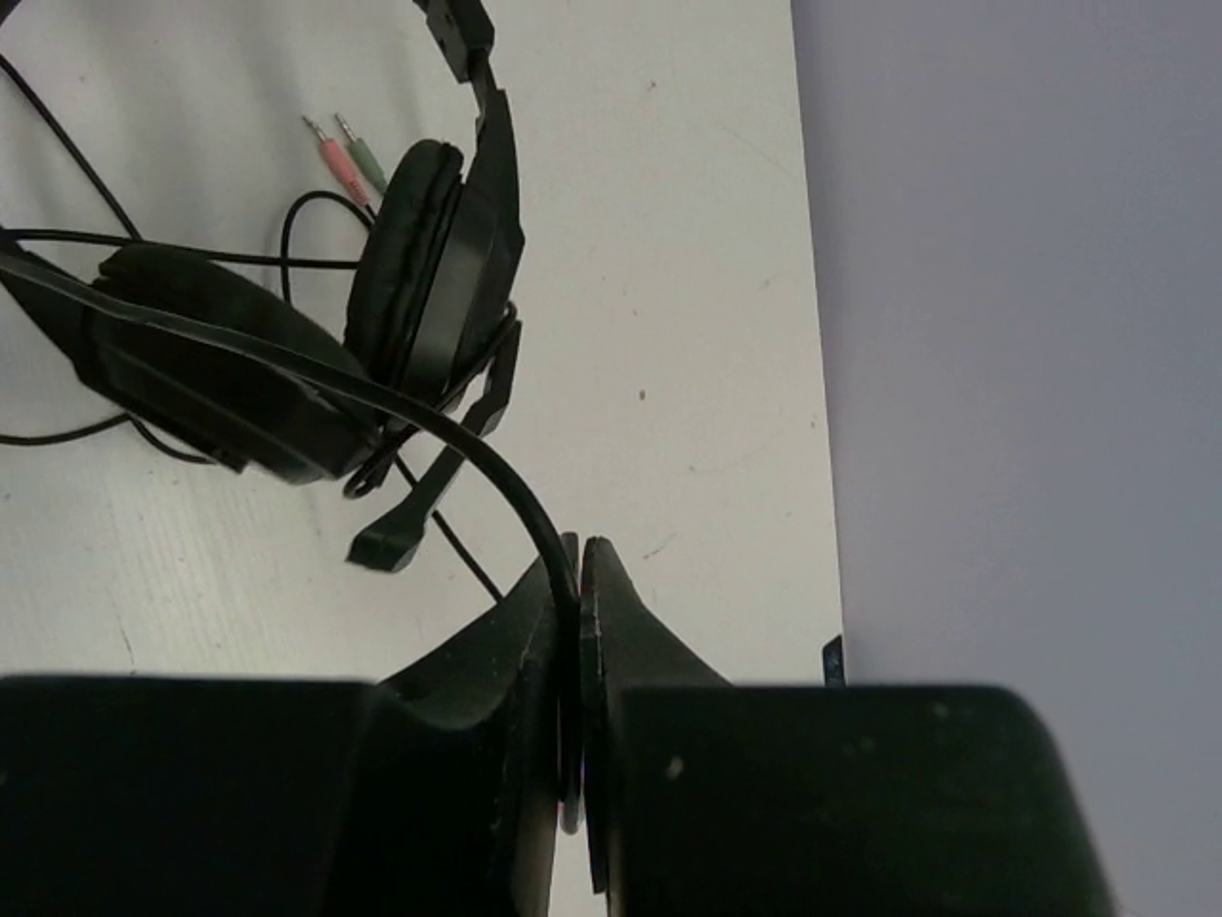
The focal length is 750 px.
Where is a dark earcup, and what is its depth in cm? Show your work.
Position in the image: (392, 281)
Opposite edges: (364, 250), (434, 269)
Size in pixels = √((434 - 364)² + (269 - 250)²) = 73 px
True size ≈ 2.2 cm
Depth = focal length × true size / size in pixels = 750 × 2.2 / 73 = 22.6 cm
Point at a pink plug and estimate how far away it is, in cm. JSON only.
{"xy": [337, 161], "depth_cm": 36.3}
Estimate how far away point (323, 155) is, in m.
0.361
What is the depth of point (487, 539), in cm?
44.3
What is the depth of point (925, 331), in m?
0.586
